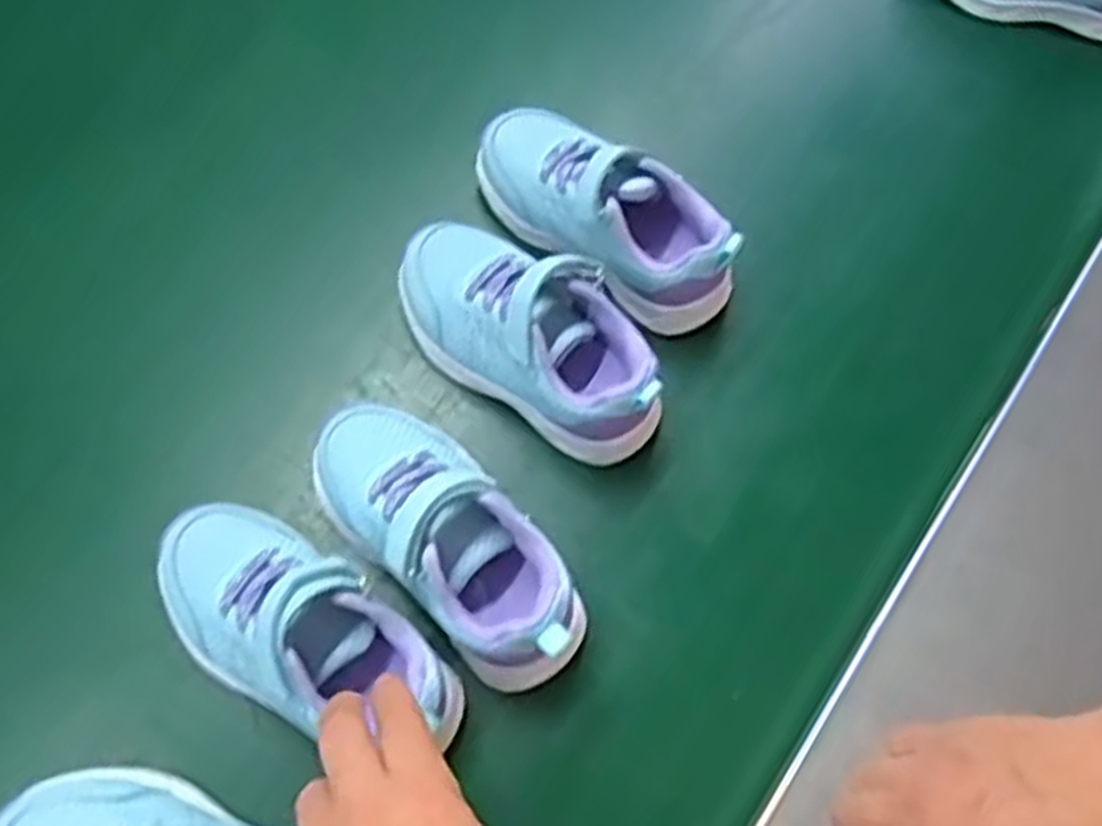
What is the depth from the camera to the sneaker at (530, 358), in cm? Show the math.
Edge pixels: (408, 245), (662, 414)
True span across the view ~ 16.0 cm
Span in pixels = sqrt((662 - 408)**2 + (414 - 245)**2) = 305 px
Focal length ~ 1000 px
Distance = focal length * true span / span in pixels = 1000 * 16.0 / 305 = 52.5 cm
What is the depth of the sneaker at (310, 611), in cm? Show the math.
Edge pixels: (160, 543), (458, 731)
True span across the view ~ 16.1 cm
Span in pixels = sqrt((458 - 160)**2 + (731 - 543)**2) = 352 px
Distance = focal length * true span / span in pixels = 1000 * 16.1 / 352 = 45.7 cm
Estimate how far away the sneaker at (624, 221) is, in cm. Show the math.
Edge pixels: (485, 127), (728, 300)
True span across the view ~ 16.6 cm
Span in pixels = sqrt((728 - 485)**2 + (300 - 127)**2) = 298 px
Distance = focal length * true span / span in pixels = 1000 * 16.6 / 298 = 55.7 cm
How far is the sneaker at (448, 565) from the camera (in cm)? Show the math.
Edge pixels: (332, 416), (568, 663)
True span across the view ~ 16.3 cm
Span in pixels = sqrt((568 - 332)**2 + (663 - 416)**2) = 342 px
Distance = focal length * true span / span in pixels = 1000 * 16.3 / 342 = 47.7 cm
